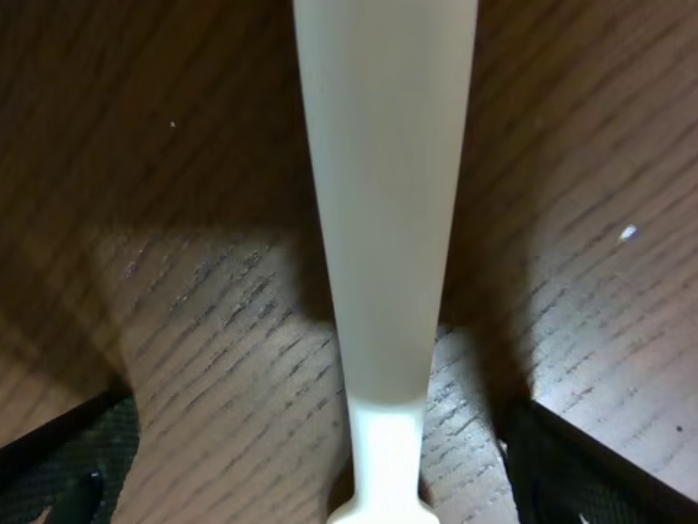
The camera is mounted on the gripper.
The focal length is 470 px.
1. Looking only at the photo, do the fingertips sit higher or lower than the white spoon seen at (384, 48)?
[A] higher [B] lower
B
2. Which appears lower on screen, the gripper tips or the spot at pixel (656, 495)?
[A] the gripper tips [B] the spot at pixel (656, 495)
B
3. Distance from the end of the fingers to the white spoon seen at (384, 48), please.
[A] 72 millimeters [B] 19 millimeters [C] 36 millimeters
A
